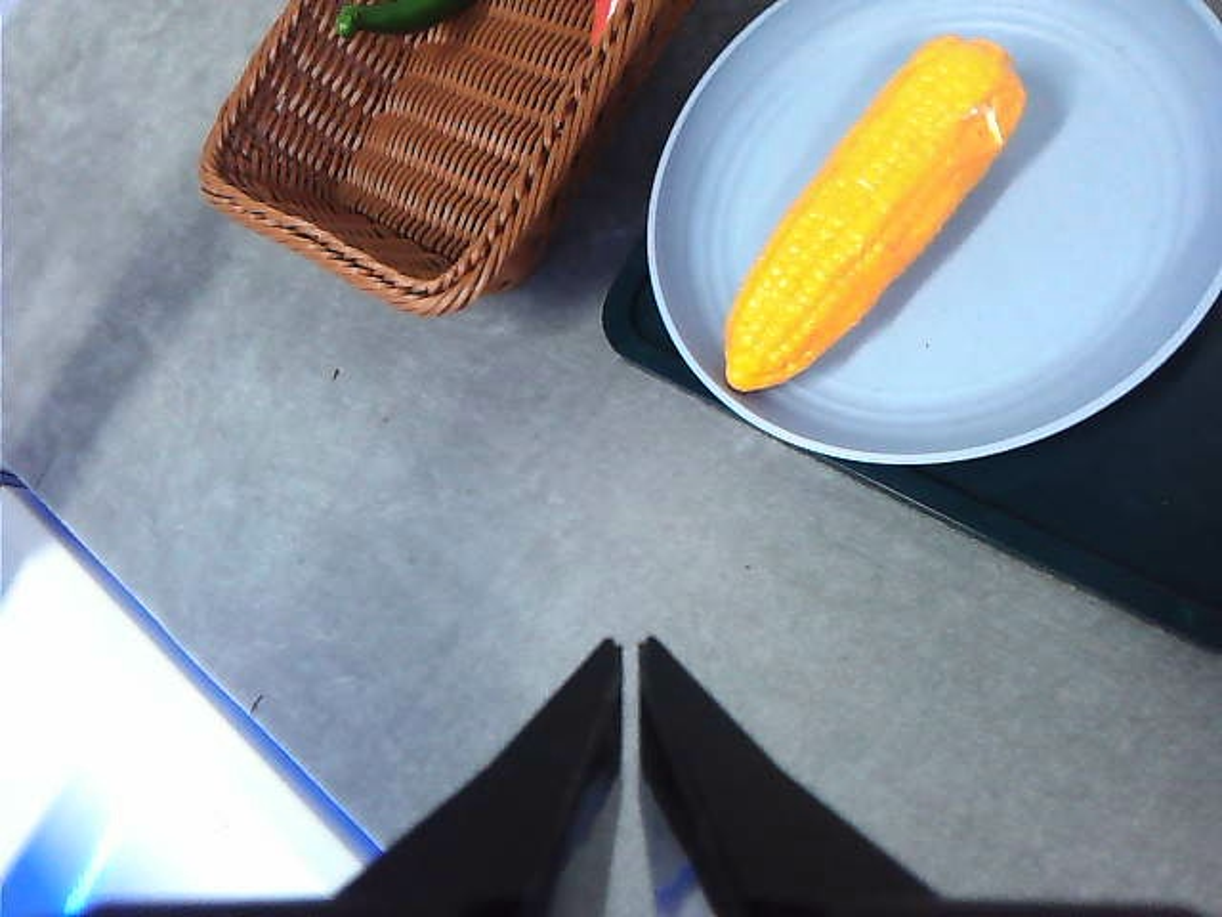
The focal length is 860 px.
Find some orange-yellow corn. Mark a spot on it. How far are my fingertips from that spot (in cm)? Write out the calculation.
Where the fingertips would meet: at (633, 662), depth ≈ 12.3 cm
Orange-yellow corn: at (877, 203), depth ≈ 27.9 cm
Forward = object depth - fingertip depth = 27.9 - 12.3 = 15.6 cm
Right of the fingertips ≈ 8.0 cm
Down from the fingertips ≈ -11.1 cm
Distance = sqrt(forward^2 + right^2 + down^2) = sqrt(15.6^2 + 8.0^2 + (-11.1)^2) = 20.8 cm
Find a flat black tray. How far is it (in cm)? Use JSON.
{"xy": [1146, 518], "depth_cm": 26.6}
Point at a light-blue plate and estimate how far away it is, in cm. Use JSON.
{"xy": [1070, 308], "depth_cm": 28.7}
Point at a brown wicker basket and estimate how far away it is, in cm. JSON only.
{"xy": [442, 172], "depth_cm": 41.1}
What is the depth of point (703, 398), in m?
0.334
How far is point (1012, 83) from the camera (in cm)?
27.4
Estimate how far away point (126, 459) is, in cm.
46.3
